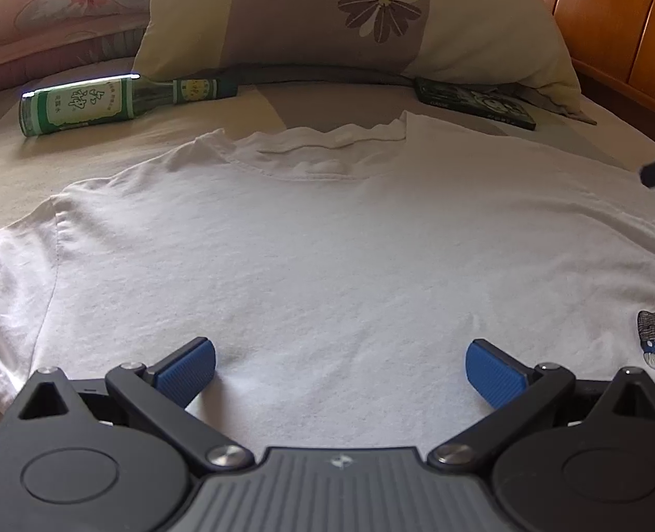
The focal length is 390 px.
The z-distance from the camera to the spot at pixel (495, 292) is 19 centimeters.
The distance from the camera to the spot at pixel (582, 51) is 65 centimeters.
The vector from the spot at pixel (28, 178) to the spot at pixel (101, 69) has a length of 36 centimeters.
